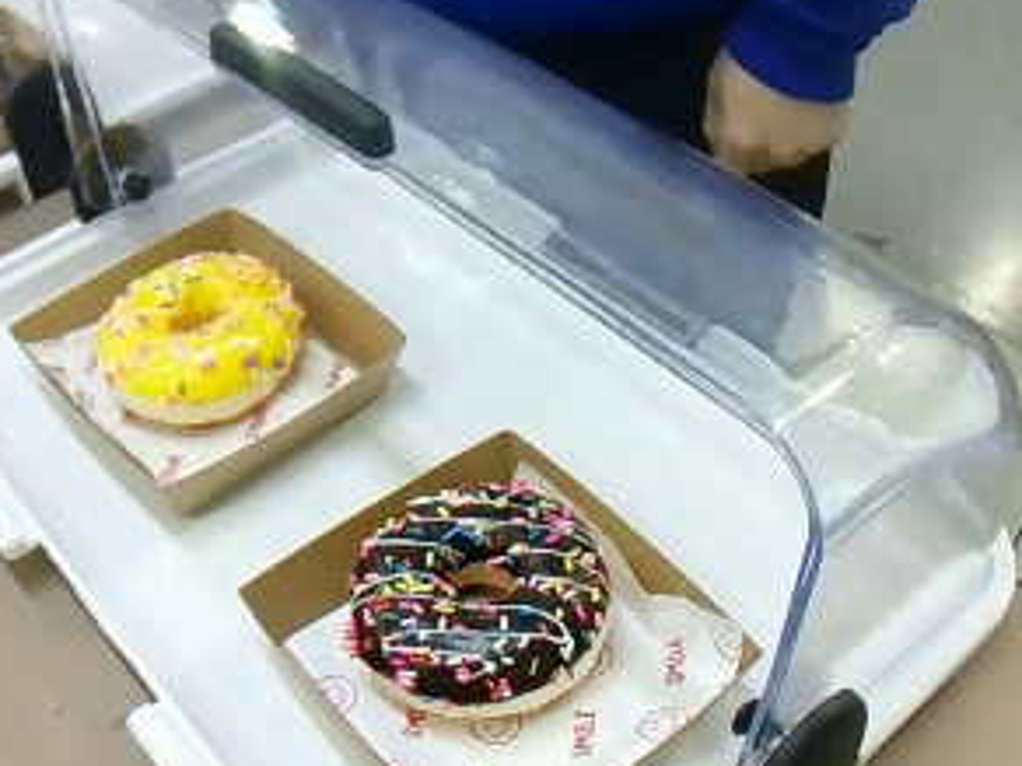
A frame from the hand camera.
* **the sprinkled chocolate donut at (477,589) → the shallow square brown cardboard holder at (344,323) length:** 0.166 m
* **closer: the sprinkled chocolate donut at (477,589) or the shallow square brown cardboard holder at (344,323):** the sprinkled chocolate donut
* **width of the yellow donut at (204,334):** 0.090 m
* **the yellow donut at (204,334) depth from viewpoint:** 0.555 m
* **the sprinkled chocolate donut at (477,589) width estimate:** 0.089 m
